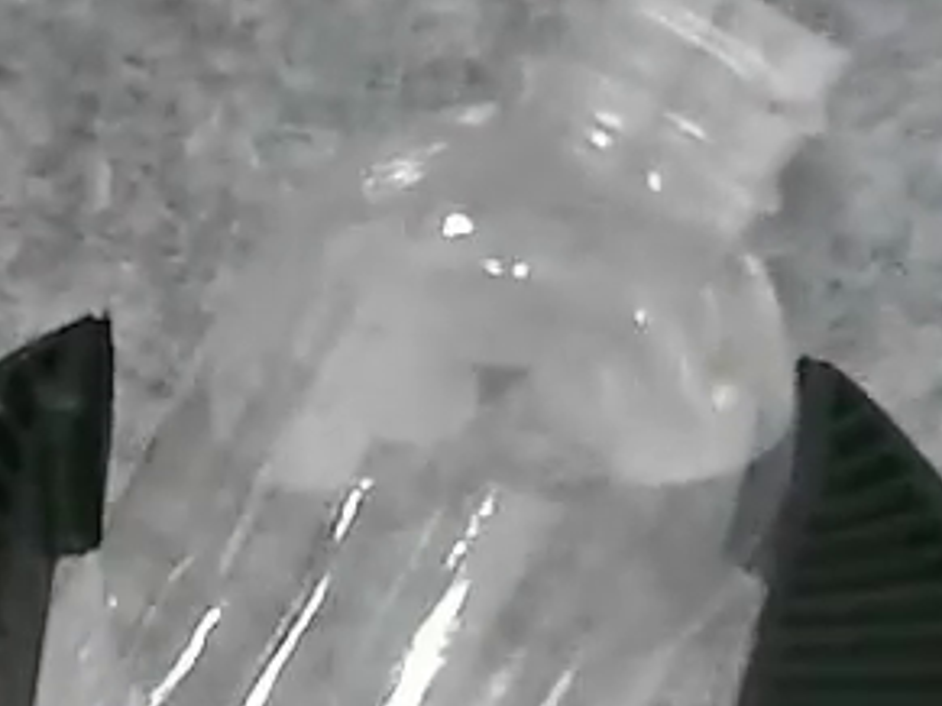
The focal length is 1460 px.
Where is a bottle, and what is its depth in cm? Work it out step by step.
Location: (435, 513)
Endpoints: (204, 357), (695, 628)
Size in the image = sqrt((695 - 204)^2 + (628 - 357)^2) = 561 px
Actual size ≈ 5.0 cm
Distance = focal length * actual size / size in the image = 1460 * 5.0 / 561 = 13.0 cm
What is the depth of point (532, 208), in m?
0.12
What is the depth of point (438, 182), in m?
0.12
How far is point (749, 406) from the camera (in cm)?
12.3
